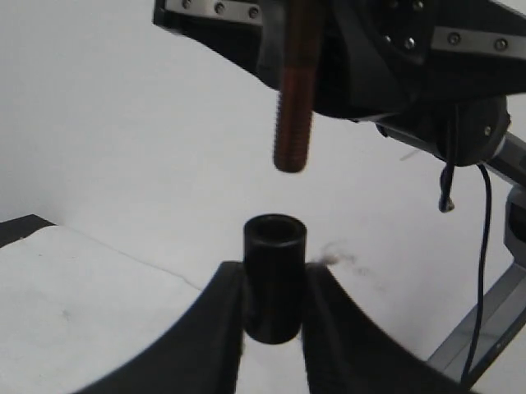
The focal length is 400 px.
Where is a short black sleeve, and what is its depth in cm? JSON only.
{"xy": [274, 276], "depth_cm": 10.8}
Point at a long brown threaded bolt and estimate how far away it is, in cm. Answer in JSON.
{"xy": [293, 99], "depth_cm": 10.9}
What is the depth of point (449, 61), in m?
0.150
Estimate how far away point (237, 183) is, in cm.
70.9
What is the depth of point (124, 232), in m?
0.790
